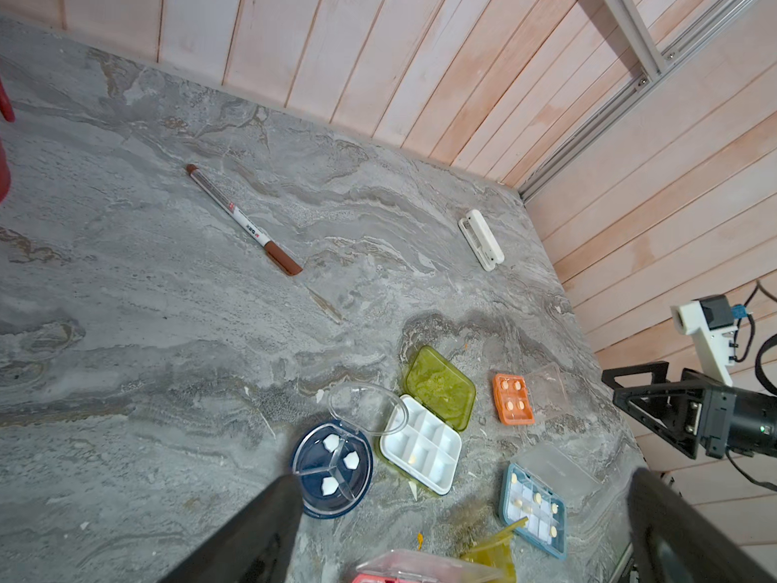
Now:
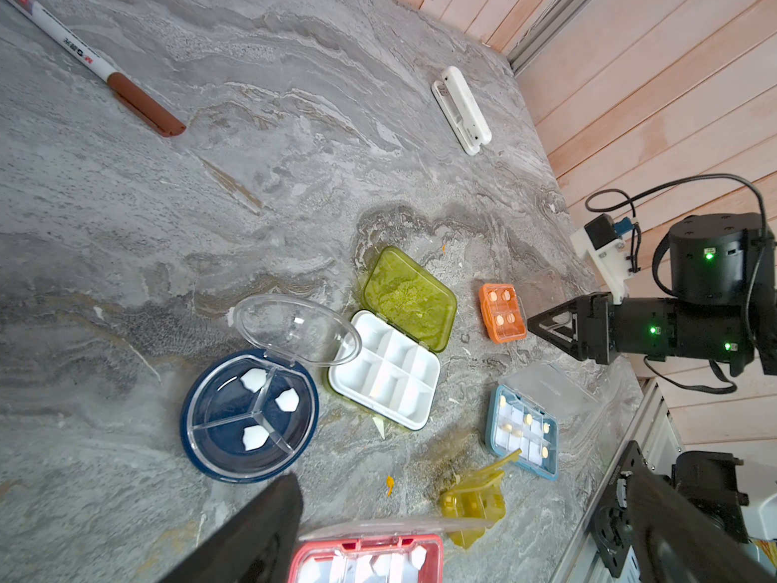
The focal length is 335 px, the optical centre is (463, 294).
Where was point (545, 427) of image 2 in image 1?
[554, 507]
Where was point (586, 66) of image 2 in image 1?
[581, 197]
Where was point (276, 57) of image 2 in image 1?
[355, 216]
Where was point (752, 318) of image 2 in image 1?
moved
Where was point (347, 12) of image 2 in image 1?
[401, 179]
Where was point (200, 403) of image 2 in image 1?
[299, 457]
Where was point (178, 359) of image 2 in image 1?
[286, 424]
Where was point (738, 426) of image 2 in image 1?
[760, 527]
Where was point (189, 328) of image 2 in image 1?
[294, 403]
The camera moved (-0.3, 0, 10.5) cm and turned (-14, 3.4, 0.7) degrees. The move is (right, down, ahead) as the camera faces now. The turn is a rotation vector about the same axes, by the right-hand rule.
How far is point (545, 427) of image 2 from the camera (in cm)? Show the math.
In image 1: (554, 507)
Lens distortion: small, but non-square pixels can throw off triangulation
Depth ≈ 40.1 cm
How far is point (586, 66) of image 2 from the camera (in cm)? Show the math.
In image 1: (581, 197)
Lens distortion: small, but non-square pixels can throw off triangulation
Depth ≈ 70.1 cm
